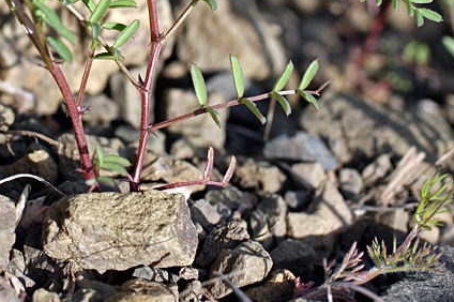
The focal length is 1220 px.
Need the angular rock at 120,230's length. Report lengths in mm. 32 mm
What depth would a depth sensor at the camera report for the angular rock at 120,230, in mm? 258 mm
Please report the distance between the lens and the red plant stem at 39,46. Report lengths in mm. 252 mm
